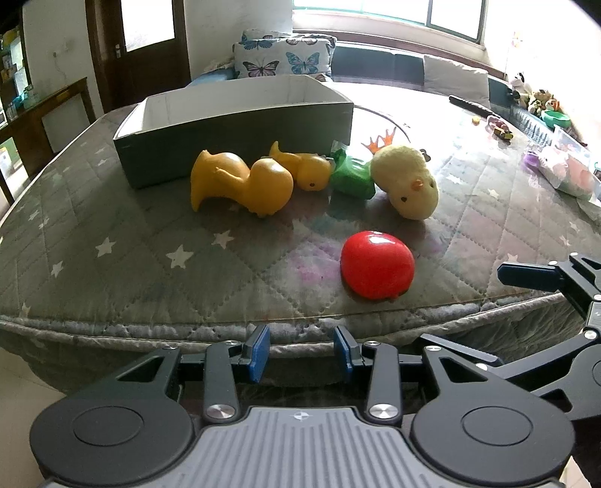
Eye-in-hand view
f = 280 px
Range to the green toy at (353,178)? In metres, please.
0.25 metres
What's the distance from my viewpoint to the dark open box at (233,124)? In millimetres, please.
265 millimetres
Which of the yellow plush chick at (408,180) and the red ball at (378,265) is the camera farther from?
The yellow plush chick
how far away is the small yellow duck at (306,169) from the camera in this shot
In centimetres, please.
26 centimetres
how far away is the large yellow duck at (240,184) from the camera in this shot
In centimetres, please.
23 centimetres
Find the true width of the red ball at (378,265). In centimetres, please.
5 centimetres
